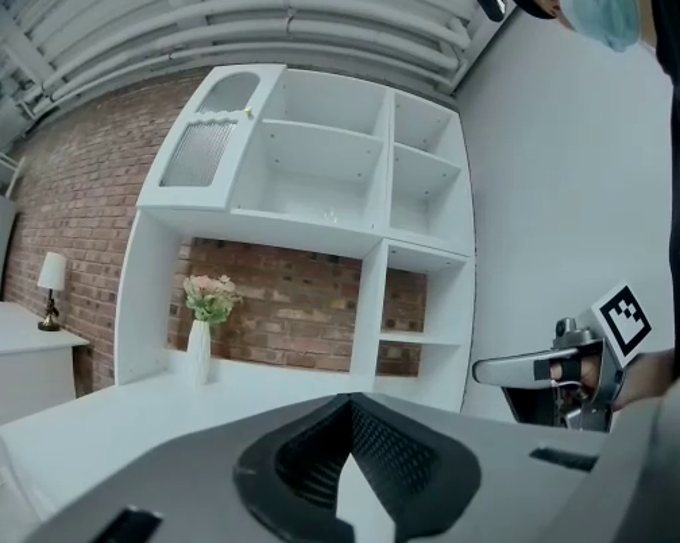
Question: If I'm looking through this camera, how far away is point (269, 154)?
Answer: I'd estimate 677 mm.

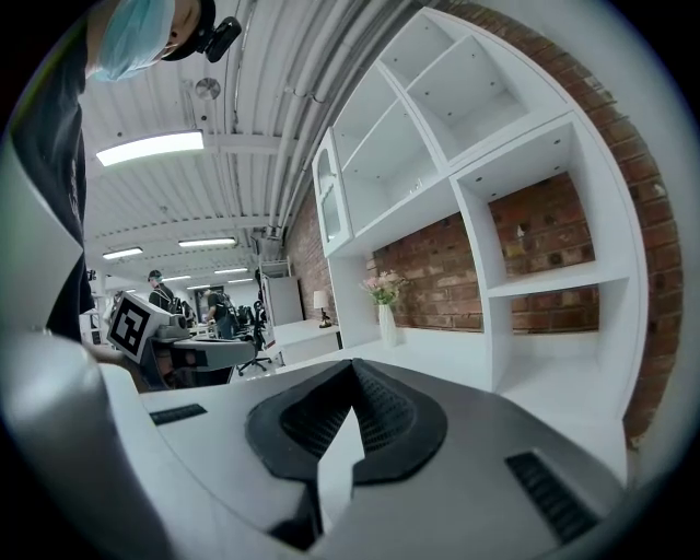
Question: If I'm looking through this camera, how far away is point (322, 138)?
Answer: I'd estimate 1303 mm.

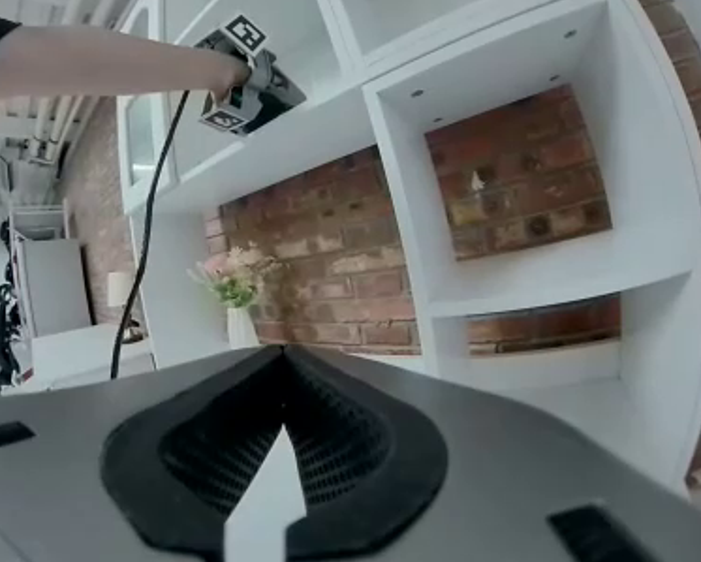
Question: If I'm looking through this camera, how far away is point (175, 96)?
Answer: I'd estimate 441 mm.

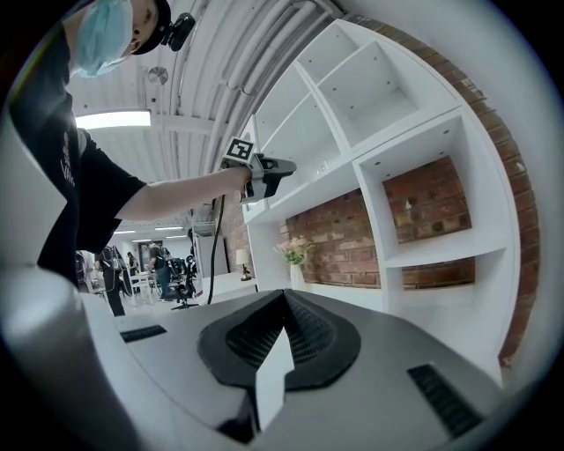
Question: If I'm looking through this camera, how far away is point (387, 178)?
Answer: I'd estimate 381 mm.

